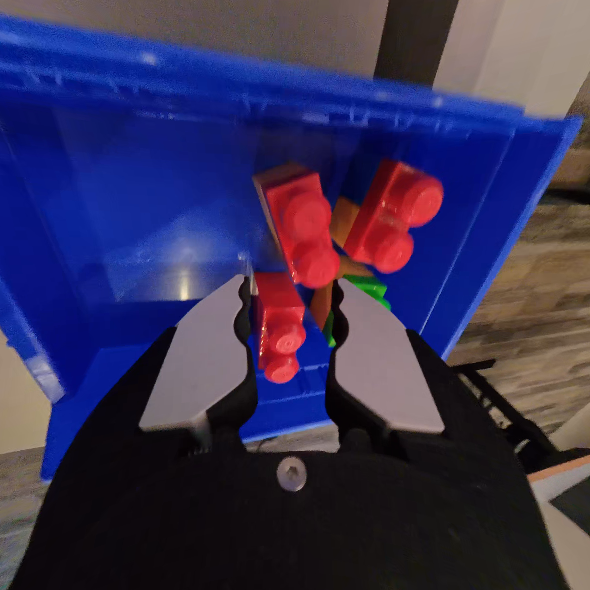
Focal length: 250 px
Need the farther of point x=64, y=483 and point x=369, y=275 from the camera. point x=369, y=275
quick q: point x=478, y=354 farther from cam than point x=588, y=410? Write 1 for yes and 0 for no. 0
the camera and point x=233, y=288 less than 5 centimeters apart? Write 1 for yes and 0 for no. 0
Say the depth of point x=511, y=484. about 5 centimeters
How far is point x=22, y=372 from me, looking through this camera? about 22 centimeters
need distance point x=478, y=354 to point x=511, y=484 about 237 centimeters
